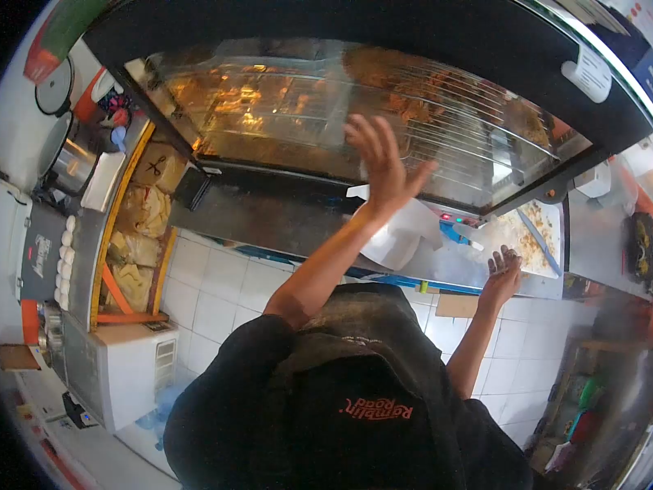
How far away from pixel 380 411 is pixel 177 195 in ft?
3.15

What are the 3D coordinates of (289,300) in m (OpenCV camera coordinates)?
(-0.061, 0.092, 0.408)

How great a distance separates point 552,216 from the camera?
2.229 feet

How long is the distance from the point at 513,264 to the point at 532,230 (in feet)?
1.45

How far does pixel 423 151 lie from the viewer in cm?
60.6

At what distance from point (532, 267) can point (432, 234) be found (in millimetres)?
482

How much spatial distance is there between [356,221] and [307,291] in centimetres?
14.3

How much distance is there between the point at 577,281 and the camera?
50.73 inches

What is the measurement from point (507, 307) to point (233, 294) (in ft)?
6.24

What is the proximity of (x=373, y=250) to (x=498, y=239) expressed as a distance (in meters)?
0.34

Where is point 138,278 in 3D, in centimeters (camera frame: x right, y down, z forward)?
(-113.5, 20.1, 118.8)

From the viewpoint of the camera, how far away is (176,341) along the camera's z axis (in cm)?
141.0

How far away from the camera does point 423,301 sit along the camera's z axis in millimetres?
1530

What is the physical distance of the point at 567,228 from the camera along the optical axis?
687 millimetres

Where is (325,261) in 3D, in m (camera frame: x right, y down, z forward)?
(-0.001, 0.028, 0.419)

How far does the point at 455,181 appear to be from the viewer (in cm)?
57.6

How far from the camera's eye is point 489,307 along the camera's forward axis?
1.377 ft

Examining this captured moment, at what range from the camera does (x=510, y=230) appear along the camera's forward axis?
0.47m
